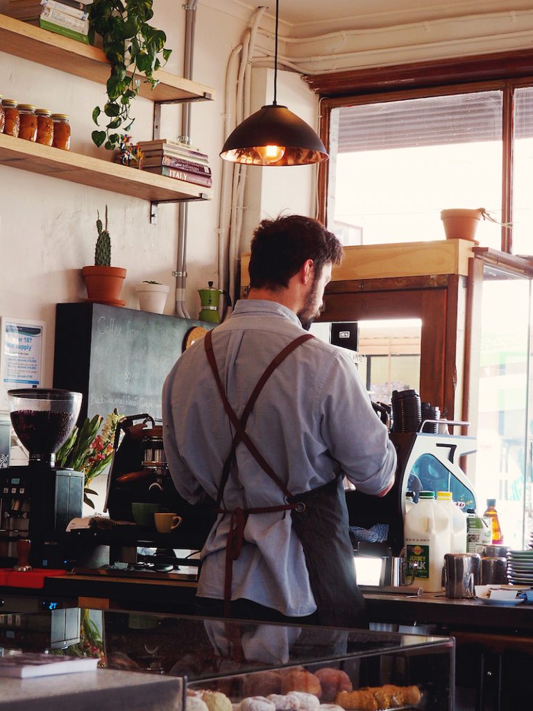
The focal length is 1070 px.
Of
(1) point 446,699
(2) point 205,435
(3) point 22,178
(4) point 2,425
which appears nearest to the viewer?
(1) point 446,699

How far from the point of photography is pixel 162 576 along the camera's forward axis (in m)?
2.92

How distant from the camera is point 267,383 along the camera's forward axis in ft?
7.59

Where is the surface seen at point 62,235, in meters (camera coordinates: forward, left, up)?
(4.94, 0.94, 0.55)

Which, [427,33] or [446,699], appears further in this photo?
[427,33]

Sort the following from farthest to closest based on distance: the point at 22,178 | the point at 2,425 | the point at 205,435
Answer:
the point at 22,178 > the point at 2,425 > the point at 205,435

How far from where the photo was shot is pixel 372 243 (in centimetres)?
593

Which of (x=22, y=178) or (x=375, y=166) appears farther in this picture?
(x=375, y=166)

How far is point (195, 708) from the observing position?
1.17 metres

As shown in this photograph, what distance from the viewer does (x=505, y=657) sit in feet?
7.82

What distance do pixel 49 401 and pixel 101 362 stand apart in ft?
4.80

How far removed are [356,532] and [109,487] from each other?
0.83 metres

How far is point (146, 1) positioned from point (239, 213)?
139 centimetres

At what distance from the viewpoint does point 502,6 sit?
557 cm

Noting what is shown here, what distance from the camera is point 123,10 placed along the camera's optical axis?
477 centimetres

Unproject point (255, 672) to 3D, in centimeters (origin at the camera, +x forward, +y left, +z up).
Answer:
(126, 1, -37)

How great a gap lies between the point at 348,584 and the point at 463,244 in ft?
10.4

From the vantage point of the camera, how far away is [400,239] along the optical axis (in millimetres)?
5859

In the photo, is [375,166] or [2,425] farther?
[375,166]

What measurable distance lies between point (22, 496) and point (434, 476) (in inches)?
48.5

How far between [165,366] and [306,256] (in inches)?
108

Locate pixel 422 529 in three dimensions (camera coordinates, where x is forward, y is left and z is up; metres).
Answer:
(2.71, -0.39, -0.44)

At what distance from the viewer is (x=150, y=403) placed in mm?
5047
